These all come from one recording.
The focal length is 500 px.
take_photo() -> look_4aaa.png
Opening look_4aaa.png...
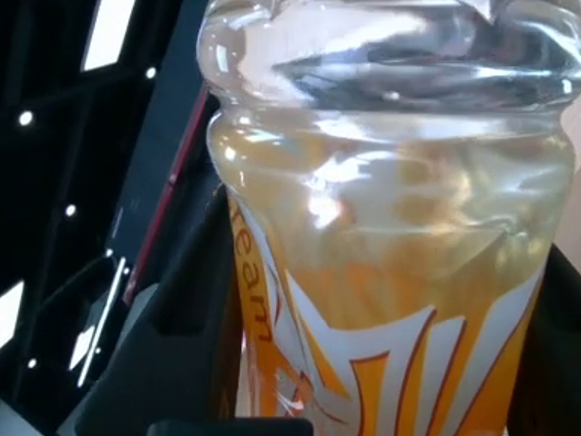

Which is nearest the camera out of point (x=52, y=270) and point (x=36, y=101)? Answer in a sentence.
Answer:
Comparing point (x=52, y=270) and point (x=36, y=101), the smaller distance from the camera belongs to point (x=36, y=101).
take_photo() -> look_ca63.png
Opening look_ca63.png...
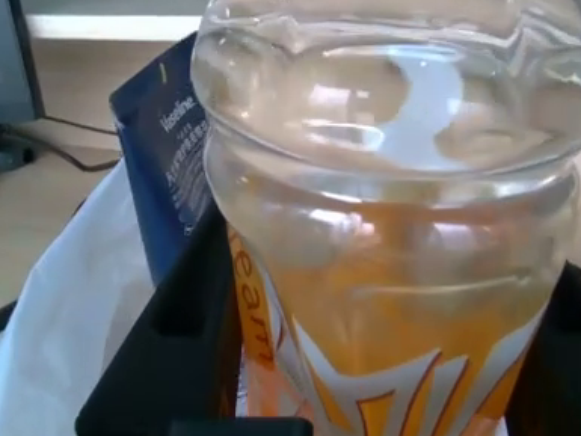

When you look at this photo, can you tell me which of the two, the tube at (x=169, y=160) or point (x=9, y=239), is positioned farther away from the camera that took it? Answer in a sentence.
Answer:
In terms of distance to the camera, between the tube at (x=169, y=160) and point (x=9, y=239) the larger belongs to point (x=9, y=239).
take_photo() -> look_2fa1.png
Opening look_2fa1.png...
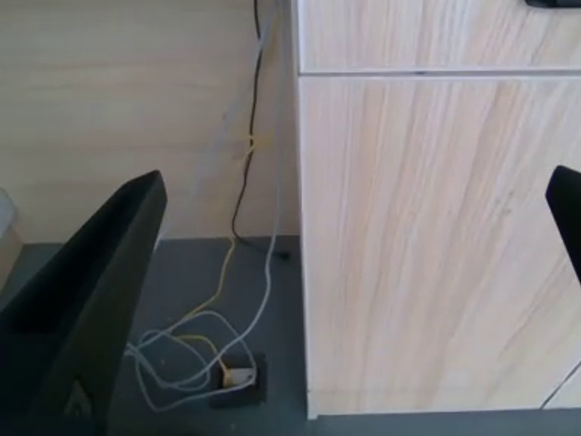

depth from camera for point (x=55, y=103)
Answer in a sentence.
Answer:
The distance between the camera and point (x=55, y=103) comes out to 3.2 feet.
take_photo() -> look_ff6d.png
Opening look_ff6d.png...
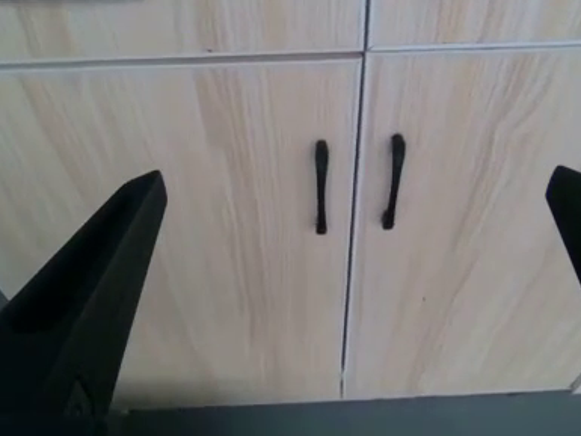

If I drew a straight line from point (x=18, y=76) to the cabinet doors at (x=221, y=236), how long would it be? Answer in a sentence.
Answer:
The straight-line distance between point (x=18, y=76) and the cabinet doors at (x=221, y=236) is 0.8 feet.
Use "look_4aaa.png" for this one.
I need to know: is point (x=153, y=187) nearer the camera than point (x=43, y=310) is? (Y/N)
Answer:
Y.
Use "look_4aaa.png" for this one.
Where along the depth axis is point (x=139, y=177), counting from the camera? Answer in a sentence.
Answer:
The distance between the camera and point (x=139, y=177) comes out to 7.1 feet.
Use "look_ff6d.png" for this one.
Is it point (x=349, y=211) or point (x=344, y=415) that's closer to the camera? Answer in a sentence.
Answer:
Between point (x=349, y=211) and point (x=344, y=415), the one closer to the camera is point (x=349, y=211).
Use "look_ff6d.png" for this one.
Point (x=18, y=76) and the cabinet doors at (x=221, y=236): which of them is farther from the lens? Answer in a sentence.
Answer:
Measured from the camera, the farther of point (x=18, y=76) and the cabinet doors at (x=221, y=236) is the cabinet doors at (x=221, y=236).
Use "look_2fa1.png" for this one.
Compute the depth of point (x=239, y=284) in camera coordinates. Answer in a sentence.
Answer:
The depth of point (x=239, y=284) is 3.9 feet.
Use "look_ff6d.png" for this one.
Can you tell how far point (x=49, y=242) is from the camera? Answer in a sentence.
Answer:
The distance between the camera and point (x=49, y=242) comes out to 1.8 feet.
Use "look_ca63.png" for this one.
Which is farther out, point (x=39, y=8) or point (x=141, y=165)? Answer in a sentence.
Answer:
Out of point (x=39, y=8) and point (x=141, y=165), the one further from the camera is point (x=39, y=8).
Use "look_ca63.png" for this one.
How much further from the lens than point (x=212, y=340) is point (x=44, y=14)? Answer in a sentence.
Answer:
The difference in camera distance, point (x=44, y=14) minus point (x=212, y=340), is 1.1 feet.
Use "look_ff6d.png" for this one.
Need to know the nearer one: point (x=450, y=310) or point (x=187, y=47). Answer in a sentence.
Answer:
Of point (x=450, y=310) and point (x=187, y=47), nearest the camera position is point (x=187, y=47).
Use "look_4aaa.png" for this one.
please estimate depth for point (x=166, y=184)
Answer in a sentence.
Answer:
Seen from the camera, point (x=166, y=184) lies at a depth of 6.6 feet.
